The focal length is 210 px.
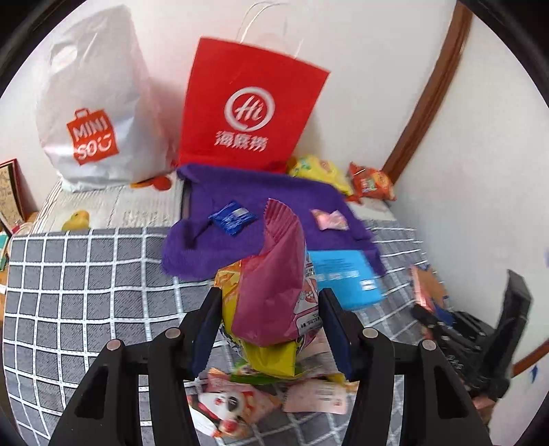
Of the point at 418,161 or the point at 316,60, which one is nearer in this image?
the point at 316,60

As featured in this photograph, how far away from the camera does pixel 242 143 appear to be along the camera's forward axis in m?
0.37

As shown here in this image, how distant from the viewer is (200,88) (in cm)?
26.2

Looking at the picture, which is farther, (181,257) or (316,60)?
(316,60)

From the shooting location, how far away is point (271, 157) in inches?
15.89

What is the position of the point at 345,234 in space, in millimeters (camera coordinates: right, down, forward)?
(147, -7, 400)

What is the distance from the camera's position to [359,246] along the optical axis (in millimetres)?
381

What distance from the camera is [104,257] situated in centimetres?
21.5

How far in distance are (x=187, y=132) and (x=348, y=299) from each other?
0.36m

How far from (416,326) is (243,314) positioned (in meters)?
0.39

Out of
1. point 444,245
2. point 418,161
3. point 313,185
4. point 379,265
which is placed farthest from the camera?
point 418,161

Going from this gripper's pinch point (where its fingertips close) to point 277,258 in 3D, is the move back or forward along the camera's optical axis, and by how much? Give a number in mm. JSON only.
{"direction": "back", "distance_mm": 35}

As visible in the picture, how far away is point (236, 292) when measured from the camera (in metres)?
0.10

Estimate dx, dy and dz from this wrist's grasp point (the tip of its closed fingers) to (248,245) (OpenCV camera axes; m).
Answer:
(-0.032, -0.024, 0.181)

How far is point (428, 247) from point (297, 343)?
710mm

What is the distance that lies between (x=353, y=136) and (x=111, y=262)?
2.226 ft

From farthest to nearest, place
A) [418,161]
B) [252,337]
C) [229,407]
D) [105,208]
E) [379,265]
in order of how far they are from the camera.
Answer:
[418,161]
[379,265]
[105,208]
[229,407]
[252,337]

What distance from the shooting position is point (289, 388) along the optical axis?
0.19 metres

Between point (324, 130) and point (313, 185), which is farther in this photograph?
point (324, 130)

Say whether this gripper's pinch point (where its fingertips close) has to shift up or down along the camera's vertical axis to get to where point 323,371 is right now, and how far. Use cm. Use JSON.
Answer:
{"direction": "down", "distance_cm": 10.0}

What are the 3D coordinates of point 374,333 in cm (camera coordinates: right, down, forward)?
(4.1, 3.8, 7.0)

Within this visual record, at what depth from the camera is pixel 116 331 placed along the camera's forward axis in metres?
0.17

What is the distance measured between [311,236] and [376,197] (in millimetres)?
381

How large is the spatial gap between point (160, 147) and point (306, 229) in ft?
1.02

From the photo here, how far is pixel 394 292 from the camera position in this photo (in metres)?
0.35

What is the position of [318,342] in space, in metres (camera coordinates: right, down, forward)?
(0.051, 0.112, 0.204)

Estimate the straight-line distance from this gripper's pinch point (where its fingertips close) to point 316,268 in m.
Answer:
0.13
